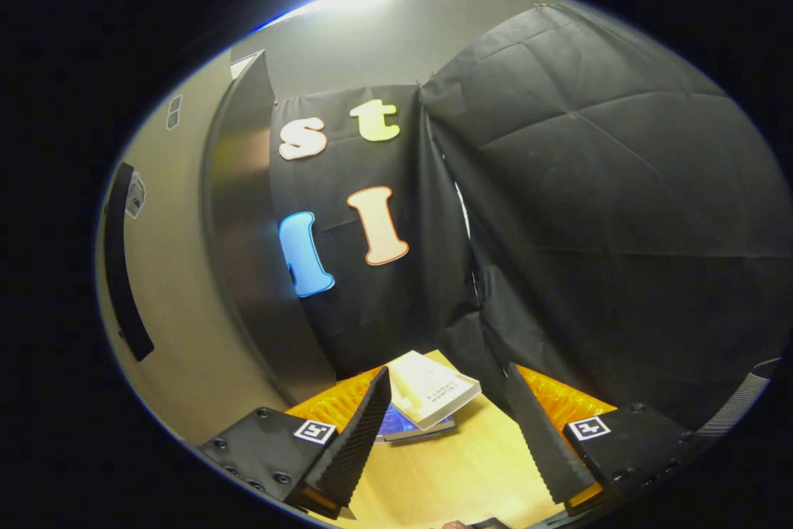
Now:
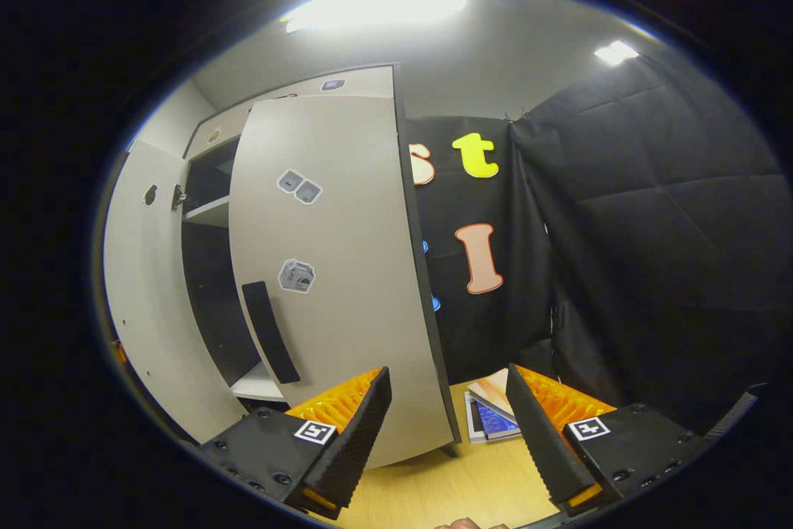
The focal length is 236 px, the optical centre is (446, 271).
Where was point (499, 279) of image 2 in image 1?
[404, 246]
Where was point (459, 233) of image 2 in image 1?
[351, 200]
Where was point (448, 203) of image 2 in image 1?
[341, 170]
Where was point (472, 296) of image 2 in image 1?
[373, 268]
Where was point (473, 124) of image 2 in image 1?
[377, 92]
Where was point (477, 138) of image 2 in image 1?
[378, 103]
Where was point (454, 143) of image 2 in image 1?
[352, 111]
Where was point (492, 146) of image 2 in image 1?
[394, 109]
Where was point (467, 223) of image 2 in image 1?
[360, 188]
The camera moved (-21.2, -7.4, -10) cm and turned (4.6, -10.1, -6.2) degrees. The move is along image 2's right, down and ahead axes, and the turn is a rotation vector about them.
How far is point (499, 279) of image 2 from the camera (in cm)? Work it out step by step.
Same point in image 1: (404, 246)
Lens distortion: small
Without the rotation = (404, 246) rotated by (-4.6, 10.1, 6.2) degrees = (448, 263)
Shift in x = 448 - 499 = -51 px
Pixels from centre = 448 - 446 = 2 px
Depth = (focal length * move right - pixels from centre * move ahead) / shift = (236 * (-21.2) - 2 * (-10)) / (-51) = (-5003.2 - (-20)) / (-51) = -4983.2 / (-51) = 97.7 cm
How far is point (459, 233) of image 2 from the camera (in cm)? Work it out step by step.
Same point in image 1: (351, 200)
Lens distortion: too large to triangulate
Depth ≈ 90.8 cm
